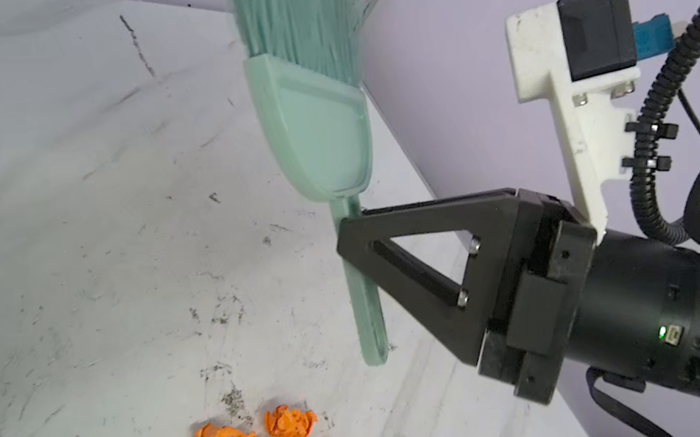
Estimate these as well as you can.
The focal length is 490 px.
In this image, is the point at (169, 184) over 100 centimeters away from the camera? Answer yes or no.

No.

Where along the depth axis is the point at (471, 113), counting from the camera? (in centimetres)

64.8 centimeters.

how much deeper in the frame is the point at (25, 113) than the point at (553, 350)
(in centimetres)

23.2 centimeters.

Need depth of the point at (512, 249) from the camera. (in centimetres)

18.4 centimeters.

